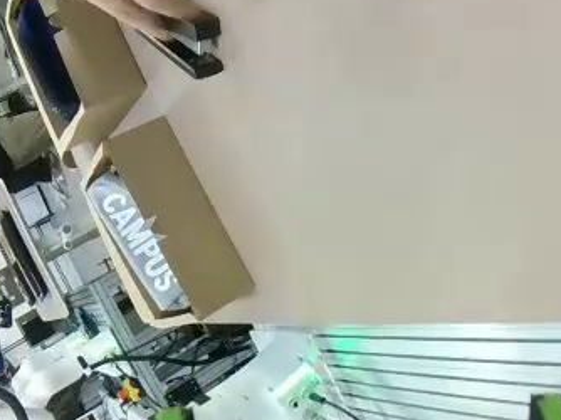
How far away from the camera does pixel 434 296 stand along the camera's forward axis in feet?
1.53

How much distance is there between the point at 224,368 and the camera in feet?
8.64

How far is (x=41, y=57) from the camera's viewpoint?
771 millimetres

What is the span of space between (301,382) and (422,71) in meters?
0.71

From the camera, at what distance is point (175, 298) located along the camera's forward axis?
2.615 feet

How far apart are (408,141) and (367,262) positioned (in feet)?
0.46

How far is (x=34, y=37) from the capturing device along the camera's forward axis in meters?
0.77

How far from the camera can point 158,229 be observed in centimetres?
69.0

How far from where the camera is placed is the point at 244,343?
272.4 centimetres

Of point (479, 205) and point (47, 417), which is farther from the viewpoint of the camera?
point (47, 417)

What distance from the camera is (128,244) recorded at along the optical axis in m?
0.80

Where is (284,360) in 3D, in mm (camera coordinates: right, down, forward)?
(6, 257, 1017)

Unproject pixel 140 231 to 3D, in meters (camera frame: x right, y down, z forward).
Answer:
(-0.189, 0.027, 0.799)

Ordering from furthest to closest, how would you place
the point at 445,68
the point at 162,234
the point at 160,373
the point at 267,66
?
the point at 160,373, the point at 162,234, the point at 267,66, the point at 445,68

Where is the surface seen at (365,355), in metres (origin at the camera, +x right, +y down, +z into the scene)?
(0.125, 0.215, 0.873)

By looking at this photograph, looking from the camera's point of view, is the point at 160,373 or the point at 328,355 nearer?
the point at 328,355

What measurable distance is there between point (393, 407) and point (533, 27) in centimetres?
69.8

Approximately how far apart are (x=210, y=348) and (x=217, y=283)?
204.3cm

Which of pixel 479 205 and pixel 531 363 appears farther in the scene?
pixel 531 363

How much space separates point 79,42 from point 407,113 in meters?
0.45

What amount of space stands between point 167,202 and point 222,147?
110mm

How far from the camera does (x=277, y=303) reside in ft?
2.30

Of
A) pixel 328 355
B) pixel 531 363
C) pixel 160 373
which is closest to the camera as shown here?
pixel 531 363
